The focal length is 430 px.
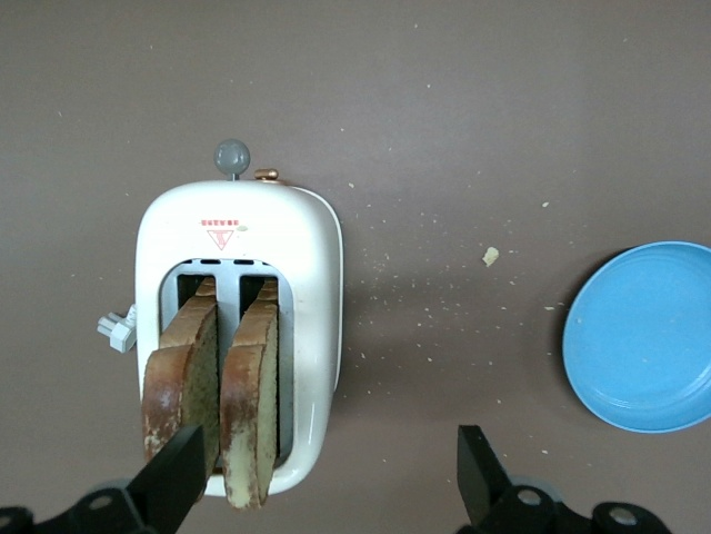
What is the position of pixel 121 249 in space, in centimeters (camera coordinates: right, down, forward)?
(-24.4, -2.3, 43.9)

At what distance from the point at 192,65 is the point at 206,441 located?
1.141ft

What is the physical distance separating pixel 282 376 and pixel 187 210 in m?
0.126

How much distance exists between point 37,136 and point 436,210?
0.404 metres

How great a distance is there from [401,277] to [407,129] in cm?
14.7

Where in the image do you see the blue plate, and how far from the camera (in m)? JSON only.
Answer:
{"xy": [644, 339], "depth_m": 0.447}

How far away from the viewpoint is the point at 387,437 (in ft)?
1.536

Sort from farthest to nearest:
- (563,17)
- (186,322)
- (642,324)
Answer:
(642,324) > (563,17) > (186,322)

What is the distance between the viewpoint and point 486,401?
1.516 ft

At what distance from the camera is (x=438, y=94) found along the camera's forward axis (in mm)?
419

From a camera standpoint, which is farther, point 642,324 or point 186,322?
point 642,324

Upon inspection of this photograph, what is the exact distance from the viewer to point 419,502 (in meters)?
0.479

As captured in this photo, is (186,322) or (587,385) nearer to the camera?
(186,322)

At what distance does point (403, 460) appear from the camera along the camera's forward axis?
472mm

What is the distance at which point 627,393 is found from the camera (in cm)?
45.4

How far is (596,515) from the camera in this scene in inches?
3.85

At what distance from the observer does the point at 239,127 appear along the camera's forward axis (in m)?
0.423

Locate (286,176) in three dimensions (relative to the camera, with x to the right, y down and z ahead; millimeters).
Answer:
(-73, -95, 430)
